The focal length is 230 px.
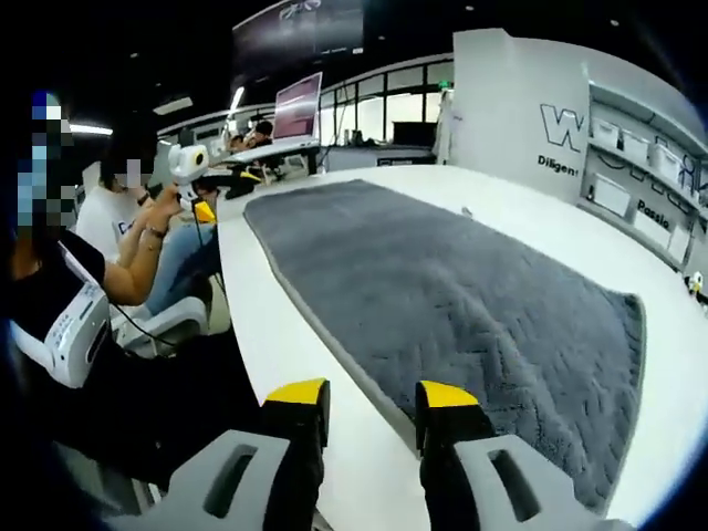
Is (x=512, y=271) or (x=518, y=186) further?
(x=518, y=186)

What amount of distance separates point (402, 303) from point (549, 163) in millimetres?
2755

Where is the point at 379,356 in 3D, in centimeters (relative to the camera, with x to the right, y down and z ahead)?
(0.8, 5.6, 15.4)

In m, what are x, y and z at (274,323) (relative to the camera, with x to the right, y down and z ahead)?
(-0.080, 0.041, 0.186)

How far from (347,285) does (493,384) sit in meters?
0.15

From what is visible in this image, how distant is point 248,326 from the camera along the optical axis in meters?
0.18

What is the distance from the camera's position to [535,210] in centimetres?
51.3

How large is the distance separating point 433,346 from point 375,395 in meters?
0.06

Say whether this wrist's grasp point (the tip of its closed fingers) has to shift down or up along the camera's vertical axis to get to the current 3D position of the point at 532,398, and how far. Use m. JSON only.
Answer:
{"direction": "down", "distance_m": 0.028}

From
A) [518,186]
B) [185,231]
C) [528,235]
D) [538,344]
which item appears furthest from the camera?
[518,186]

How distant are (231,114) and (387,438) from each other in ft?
22.69

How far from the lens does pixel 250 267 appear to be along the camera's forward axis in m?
0.26

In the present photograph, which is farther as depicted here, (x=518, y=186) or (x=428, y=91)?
(x=428, y=91)

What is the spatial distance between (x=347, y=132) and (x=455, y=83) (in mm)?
1549

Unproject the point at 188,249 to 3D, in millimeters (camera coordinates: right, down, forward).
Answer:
(-499, -73, 508)

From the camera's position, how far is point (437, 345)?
0.16 metres

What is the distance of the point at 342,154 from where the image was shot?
2579mm

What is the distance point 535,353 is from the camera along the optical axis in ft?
0.47

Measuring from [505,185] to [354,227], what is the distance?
80.9 cm

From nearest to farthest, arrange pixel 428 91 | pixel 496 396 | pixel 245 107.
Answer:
pixel 496 396 < pixel 428 91 < pixel 245 107

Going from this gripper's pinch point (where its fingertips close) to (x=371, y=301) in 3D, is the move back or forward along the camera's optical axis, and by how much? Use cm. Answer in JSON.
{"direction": "forward", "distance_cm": 7.6}

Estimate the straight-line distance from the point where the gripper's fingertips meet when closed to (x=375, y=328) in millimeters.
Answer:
52

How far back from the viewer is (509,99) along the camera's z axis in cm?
167.7

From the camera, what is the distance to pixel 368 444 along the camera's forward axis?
0.350 feet

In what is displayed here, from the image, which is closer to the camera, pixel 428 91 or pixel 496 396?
pixel 496 396

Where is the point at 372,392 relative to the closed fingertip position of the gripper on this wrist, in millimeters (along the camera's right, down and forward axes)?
(-9, 16, 4)

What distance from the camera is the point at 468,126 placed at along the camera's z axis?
218.9 centimetres
